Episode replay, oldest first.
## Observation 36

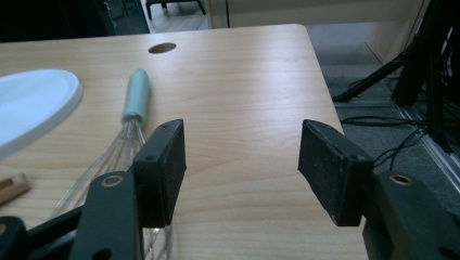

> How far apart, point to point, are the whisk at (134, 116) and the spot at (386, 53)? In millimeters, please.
1829
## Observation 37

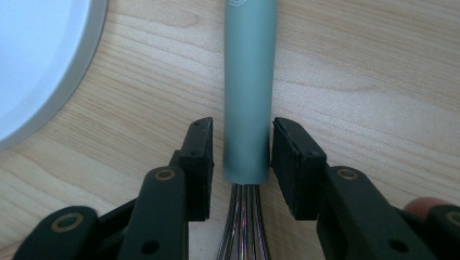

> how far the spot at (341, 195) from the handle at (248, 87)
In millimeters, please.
47
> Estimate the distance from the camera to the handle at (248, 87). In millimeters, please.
87
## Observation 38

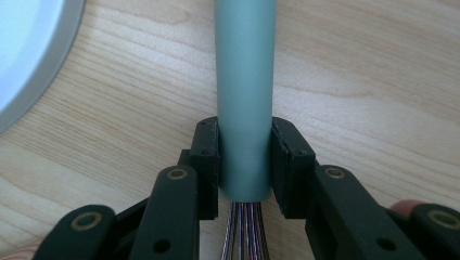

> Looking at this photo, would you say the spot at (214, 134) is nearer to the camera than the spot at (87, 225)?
Nope.
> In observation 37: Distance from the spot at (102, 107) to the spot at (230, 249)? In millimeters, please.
104
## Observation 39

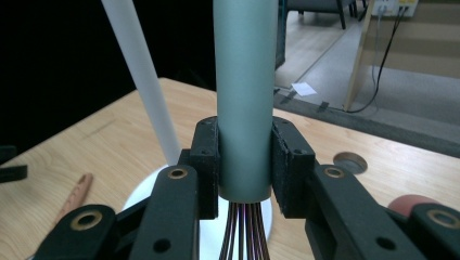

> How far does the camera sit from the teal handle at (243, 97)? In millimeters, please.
87
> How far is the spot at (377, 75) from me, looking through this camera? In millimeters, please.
1411
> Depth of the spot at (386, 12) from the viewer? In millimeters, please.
1130
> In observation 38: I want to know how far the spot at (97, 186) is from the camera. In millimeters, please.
120
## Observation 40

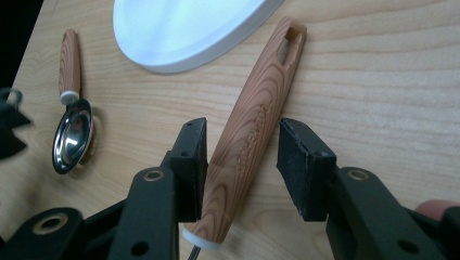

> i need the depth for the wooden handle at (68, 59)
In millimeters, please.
265
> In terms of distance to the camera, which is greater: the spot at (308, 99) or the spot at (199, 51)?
spot at (199, 51)
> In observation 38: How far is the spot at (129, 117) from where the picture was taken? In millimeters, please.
119
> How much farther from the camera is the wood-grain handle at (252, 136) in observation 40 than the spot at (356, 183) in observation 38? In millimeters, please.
49
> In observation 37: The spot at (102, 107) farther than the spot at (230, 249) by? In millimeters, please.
40
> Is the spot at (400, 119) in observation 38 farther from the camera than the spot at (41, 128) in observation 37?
Nope.
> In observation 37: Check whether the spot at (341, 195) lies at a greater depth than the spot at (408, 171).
Nope.
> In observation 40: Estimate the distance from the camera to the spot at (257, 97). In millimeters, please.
118
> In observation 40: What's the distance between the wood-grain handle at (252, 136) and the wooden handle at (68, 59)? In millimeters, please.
258
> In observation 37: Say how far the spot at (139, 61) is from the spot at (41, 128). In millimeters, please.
72
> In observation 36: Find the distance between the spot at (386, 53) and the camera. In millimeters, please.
1562
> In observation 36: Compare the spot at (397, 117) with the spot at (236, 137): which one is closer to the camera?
spot at (236, 137)
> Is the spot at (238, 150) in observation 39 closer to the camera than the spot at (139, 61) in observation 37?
Yep.
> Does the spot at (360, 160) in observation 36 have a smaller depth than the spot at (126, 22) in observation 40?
Yep.
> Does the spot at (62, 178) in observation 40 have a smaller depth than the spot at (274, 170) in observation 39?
Nope.
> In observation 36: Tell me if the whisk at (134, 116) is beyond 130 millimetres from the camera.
Yep.
